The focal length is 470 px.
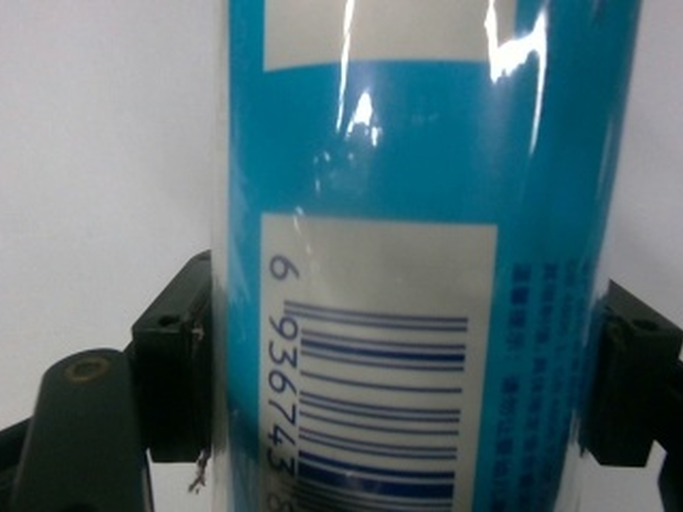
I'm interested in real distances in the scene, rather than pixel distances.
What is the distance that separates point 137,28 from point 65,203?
0.07 m

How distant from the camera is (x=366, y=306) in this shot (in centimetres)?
5.3

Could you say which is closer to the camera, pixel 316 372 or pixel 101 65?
pixel 316 372

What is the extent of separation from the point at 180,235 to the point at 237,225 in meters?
0.11

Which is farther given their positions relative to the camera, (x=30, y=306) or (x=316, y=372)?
(x=30, y=306)

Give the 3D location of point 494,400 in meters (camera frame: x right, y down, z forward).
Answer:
(0.019, 0.018, 0.057)

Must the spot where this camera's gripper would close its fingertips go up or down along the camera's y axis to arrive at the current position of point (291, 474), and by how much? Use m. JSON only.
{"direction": "down", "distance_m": 0.023}

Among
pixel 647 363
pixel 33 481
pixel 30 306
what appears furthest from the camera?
pixel 30 306

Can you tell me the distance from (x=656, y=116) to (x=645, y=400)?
0.443 feet

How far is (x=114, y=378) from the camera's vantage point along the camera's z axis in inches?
2.52

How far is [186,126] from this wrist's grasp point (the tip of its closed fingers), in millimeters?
95

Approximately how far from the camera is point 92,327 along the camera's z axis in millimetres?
154

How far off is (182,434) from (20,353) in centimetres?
11.2

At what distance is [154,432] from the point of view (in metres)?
0.08

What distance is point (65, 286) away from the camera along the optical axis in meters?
0.16

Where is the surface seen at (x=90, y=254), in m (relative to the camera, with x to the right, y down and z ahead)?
(-0.086, 0.000, 0.157)

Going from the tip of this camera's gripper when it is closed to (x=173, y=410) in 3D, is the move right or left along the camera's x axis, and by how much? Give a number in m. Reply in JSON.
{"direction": "left", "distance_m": 0.034}

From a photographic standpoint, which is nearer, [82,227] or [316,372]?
[316,372]

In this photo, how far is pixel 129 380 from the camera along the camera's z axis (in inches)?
2.52

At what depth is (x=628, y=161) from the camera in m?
0.16

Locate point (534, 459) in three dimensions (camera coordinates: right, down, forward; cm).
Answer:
(2.6, 2.7, 6.2)

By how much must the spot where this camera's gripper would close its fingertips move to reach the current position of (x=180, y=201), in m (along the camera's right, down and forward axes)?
(-0.063, -0.025, 0.047)

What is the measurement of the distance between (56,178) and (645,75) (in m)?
0.21

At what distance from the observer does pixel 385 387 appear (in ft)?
0.18

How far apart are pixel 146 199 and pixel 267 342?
121 mm

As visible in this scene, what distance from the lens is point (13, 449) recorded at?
0.06 m

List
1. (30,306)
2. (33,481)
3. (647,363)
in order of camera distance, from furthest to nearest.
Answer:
(30,306) → (647,363) → (33,481)
